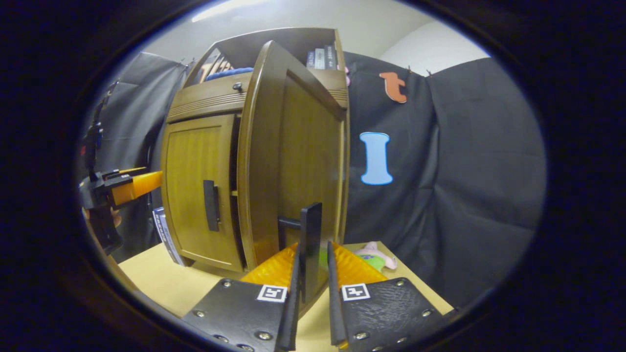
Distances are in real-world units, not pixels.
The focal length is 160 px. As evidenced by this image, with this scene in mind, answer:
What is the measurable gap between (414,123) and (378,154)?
0.366 m

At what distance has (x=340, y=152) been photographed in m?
0.337

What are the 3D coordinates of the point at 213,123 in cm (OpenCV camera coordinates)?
(-25.2, -16.0, 31.4)

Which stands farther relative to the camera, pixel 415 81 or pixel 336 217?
pixel 415 81

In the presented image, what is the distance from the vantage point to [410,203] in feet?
2.540

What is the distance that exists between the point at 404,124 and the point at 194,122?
0.967 m

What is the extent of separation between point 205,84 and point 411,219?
46.32 inches

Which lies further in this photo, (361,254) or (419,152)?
(419,152)

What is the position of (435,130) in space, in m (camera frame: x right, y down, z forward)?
(0.769, -0.356, 0.724)

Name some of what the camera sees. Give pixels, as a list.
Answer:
- table (166, 278)

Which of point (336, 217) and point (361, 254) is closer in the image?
point (336, 217)

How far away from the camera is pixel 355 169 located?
749 mm

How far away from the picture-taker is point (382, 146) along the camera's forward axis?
0.741 meters

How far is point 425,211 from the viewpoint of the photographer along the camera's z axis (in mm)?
777

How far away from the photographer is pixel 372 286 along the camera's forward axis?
6.1 centimetres

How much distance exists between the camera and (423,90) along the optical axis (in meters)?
0.739

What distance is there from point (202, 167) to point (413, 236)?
3.716ft

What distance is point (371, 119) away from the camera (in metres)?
0.745
